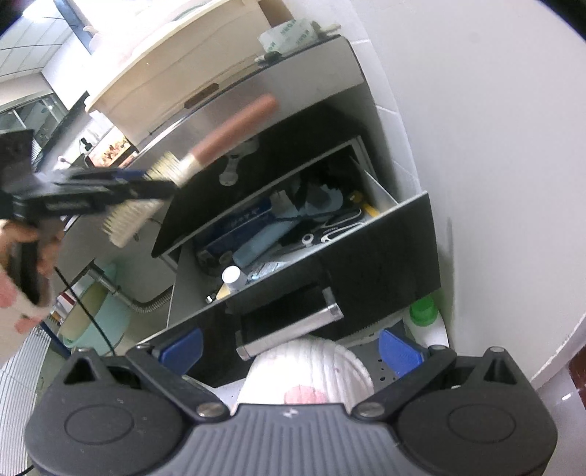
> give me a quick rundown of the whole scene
A black-fronted drawer with a silver handle is pulled open, showing scissors and other mixed items inside. On the left, a hand holds a black device, and a brush with a reddish-brown handle is near its tip. Two dark gripper fingers with blue pads show at the bottom, and a pale wall or panel fills the right side.
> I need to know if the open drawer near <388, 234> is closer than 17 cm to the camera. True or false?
false
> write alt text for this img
Wrist camera view of an open black drawer full of mixed items, with a brush and a hand-held black device at left.
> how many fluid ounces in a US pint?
16 US fluid ounces
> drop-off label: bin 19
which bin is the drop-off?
The drop-off is bin 19.
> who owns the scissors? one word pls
Unknown
